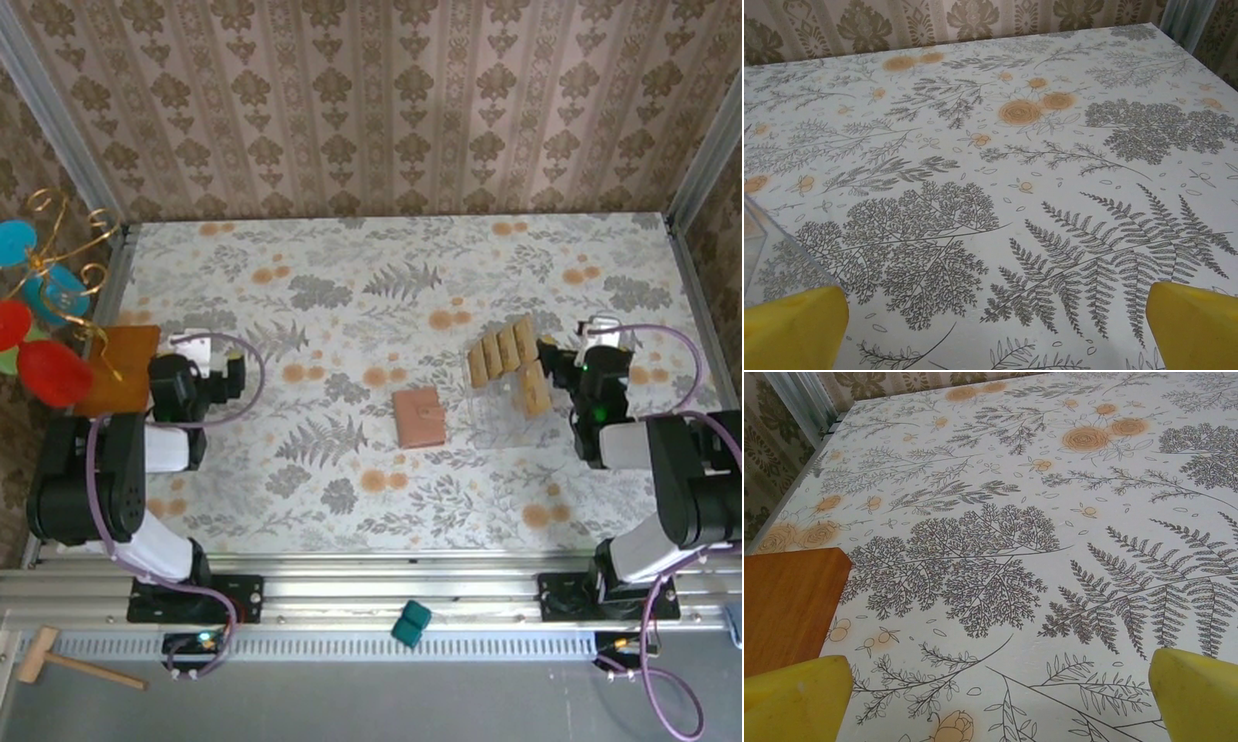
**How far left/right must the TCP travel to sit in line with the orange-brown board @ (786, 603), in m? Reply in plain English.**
That's 0.128 m left.

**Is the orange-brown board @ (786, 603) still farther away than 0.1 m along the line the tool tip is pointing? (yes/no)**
No.

